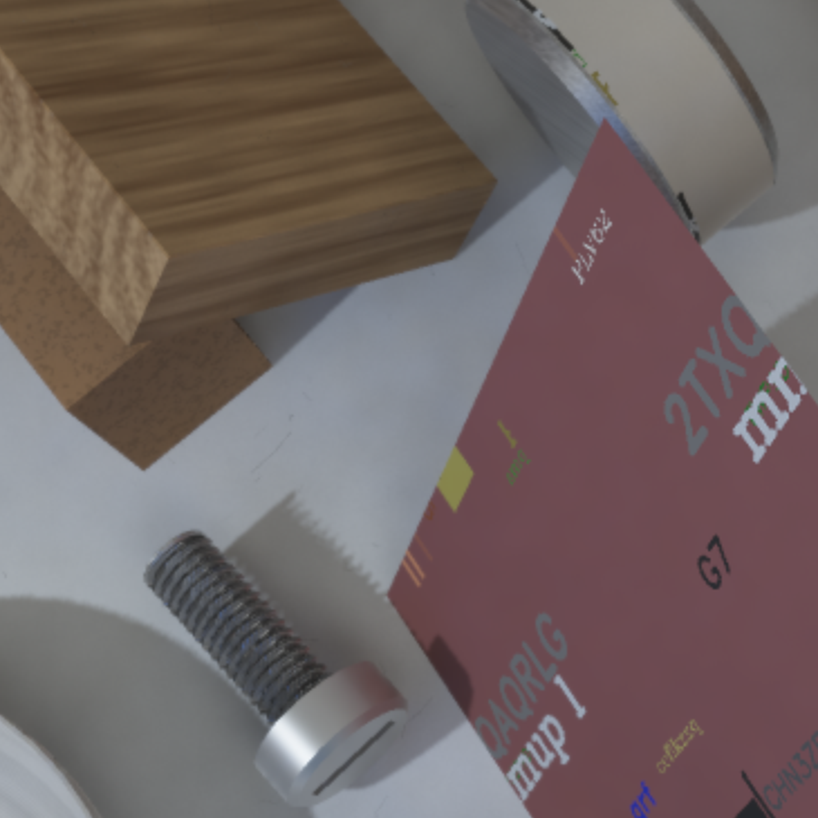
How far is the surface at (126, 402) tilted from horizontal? roughly 90°
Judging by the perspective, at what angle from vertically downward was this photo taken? roughly 22°
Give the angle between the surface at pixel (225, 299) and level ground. roughly 90°
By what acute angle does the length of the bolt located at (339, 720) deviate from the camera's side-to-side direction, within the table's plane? roughly 49°
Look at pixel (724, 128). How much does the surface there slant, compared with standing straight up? roughly 33°
